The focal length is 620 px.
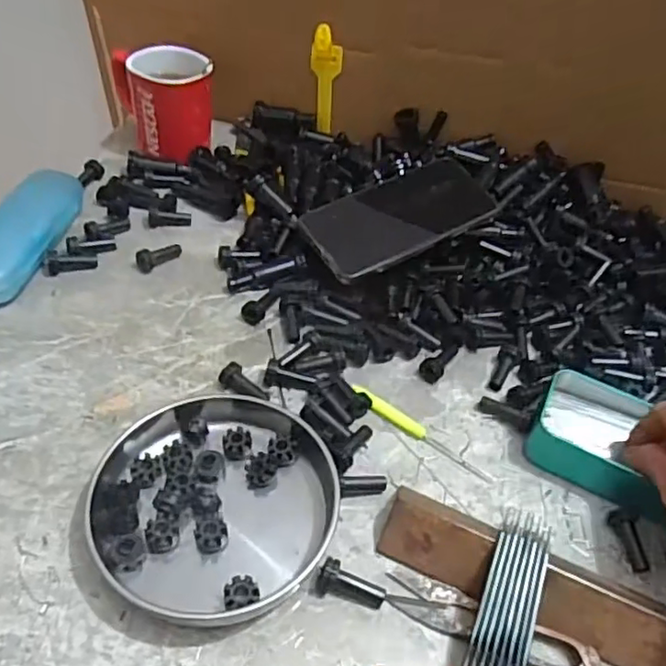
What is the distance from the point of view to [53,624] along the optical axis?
1.073 feet

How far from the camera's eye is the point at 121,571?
0.344 meters

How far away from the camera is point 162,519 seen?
362 millimetres

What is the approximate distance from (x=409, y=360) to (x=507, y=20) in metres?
0.365

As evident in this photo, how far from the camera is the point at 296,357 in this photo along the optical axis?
1.524 ft

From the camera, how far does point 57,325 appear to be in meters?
0.469

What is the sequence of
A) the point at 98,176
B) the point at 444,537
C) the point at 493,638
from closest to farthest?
the point at 493,638 < the point at 444,537 < the point at 98,176

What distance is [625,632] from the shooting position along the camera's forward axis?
34.4 cm

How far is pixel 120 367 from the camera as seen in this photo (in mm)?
447

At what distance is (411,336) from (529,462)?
12.9 centimetres

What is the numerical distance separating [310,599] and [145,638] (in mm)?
90

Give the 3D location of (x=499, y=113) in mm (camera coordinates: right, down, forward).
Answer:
(178, -235, 668)

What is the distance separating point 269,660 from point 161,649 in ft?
0.184

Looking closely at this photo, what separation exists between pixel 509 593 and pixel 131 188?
1.535 ft

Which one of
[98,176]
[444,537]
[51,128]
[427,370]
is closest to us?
[444,537]

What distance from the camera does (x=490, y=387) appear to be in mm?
475

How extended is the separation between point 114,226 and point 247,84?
0.268 metres

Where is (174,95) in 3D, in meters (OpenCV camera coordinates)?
(-0.157, -0.235, 0.619)

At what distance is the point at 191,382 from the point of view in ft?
1.469

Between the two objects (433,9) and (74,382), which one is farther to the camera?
(433,9)

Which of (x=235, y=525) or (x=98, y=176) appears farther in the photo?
(x=98, y=176)

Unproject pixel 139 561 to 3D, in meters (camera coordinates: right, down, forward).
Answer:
(-0.108, 0.128, 0.350)

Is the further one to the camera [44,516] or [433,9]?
[433,9]
